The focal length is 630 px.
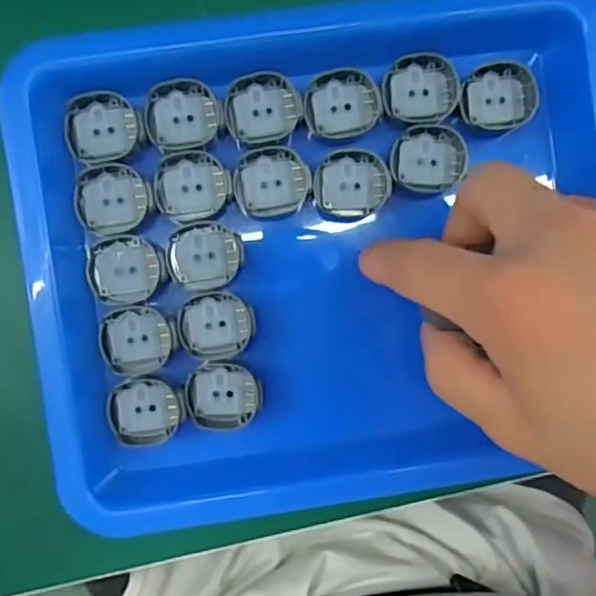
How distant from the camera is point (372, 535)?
0.359 m

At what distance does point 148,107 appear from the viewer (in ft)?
0.767

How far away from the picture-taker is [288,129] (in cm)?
23.9

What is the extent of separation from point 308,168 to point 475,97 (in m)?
0.070

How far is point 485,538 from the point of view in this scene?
1.157 ft

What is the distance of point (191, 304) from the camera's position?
0.239m

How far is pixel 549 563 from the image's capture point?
0.353 m

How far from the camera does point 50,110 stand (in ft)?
0.738

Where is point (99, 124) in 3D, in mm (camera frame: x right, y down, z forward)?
(-74, -65, 235)

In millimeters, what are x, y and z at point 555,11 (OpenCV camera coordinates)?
(94, -105, 232)

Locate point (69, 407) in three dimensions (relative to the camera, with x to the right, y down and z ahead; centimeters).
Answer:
(-8.1, 3.8, 22.2)

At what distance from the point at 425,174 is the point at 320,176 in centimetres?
4.1

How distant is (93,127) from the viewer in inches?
9.25

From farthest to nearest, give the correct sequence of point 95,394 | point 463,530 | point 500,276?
1. point 463,530
2. point 95,394
3. point 500,276

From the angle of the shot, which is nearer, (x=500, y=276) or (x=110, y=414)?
(x=500, y=276)

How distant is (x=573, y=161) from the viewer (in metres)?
0.242

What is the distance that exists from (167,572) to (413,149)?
267mm

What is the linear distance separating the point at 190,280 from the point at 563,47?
0.164 metres

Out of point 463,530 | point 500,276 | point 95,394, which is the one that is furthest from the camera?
point 463,530

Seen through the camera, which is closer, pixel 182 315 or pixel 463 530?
pixel 182 315

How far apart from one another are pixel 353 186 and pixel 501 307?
94 mm
